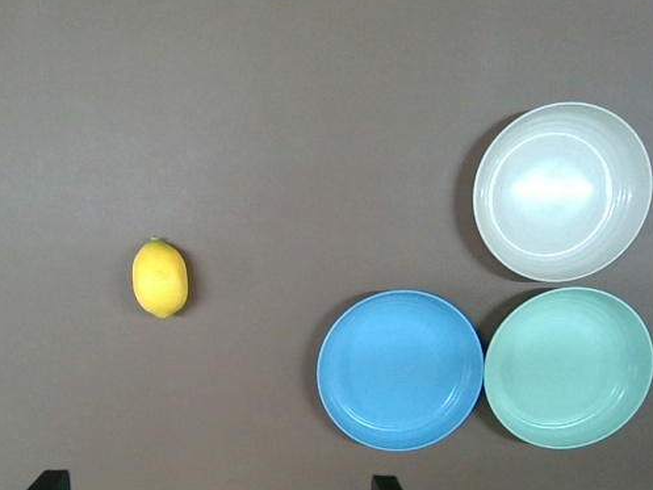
Could you tell me the width of the blue plate at (x=401, y=369)? Tell me briefly.
About 7.8 inches across.
Along the viewing direction, how far away is the blue plate at (x=401, y=369)? Tell me briefly.
Somewhere near 24.6 inches.
